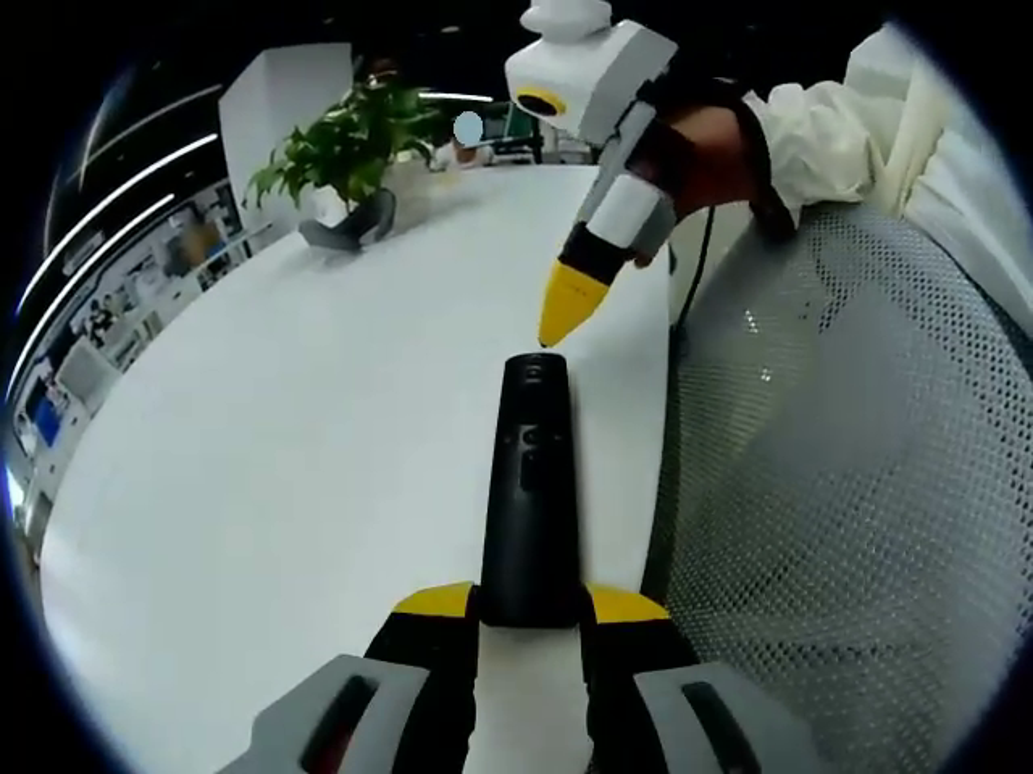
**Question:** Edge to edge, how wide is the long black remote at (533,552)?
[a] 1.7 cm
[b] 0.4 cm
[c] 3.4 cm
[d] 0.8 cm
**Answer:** [c] 3.4 cm

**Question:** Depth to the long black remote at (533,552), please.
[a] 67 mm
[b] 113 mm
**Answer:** [b] 113 mm

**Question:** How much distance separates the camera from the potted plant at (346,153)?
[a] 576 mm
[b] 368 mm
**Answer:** [b] 368 mm

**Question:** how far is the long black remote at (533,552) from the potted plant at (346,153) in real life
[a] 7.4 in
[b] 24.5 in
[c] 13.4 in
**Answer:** [b] 24.5 in

